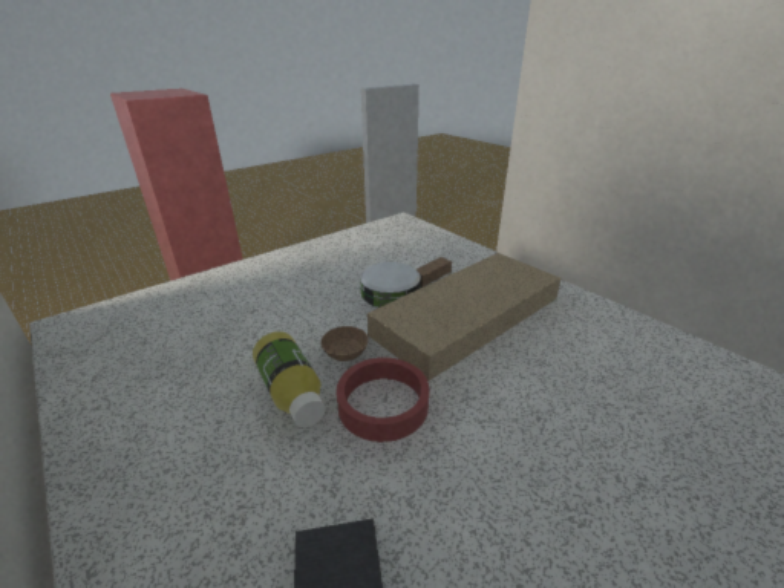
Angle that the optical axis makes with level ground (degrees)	31°
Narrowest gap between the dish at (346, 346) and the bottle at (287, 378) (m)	0.03m
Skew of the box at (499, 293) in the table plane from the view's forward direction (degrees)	50°
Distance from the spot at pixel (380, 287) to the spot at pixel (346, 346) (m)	0.10m
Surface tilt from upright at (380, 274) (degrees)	90°
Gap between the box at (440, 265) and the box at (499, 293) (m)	0.04m
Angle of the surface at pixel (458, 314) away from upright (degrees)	90°
